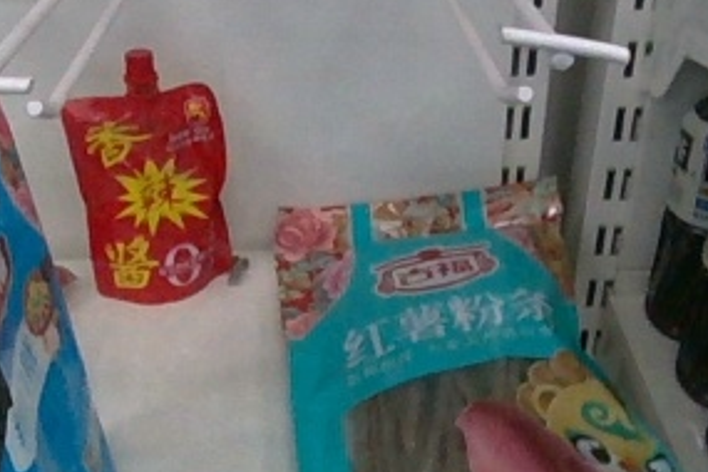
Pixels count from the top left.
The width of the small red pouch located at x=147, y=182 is 3.8in.
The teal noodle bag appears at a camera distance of 18.9in.
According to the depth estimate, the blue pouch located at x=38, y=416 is 17.2in from the camera.
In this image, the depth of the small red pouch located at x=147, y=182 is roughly 25.3in.
